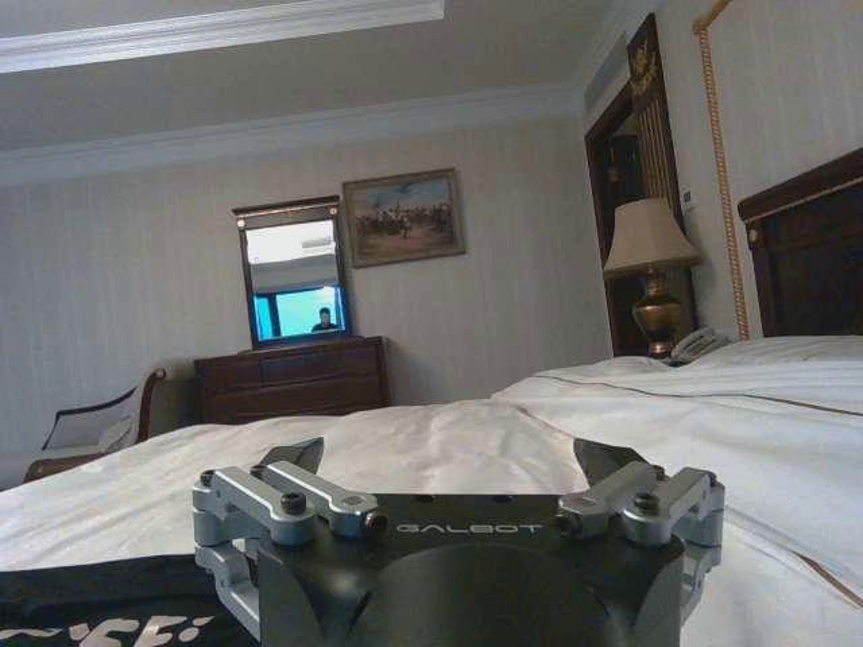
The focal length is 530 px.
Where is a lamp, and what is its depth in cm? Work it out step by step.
Pixel: (649, 245)
Edge pixels: (619, 206), (680, 316)
Apparent size = √((680 - 619)² + (316 - 206)²) = 126 px
Actual size ≈ 56.9 cm
Distance = focal length · actual size / apparent size = 530 · 56.9 / 126 = 239.3 cm
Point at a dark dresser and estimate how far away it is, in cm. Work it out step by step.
Pixel: (333, 378)
Edge pixels: (201, 395), (385, 371)
Apparent size = √((385 - 201)² + (395 - 371)²) = 186 px
Actual size ≈ 111.8 cm
Distance = focal length · actual size / apparent size = 530 · 111.8 / 186 = 318.6 cm
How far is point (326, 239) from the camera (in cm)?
365.6
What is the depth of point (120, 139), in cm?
365.2
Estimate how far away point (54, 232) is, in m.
3.665
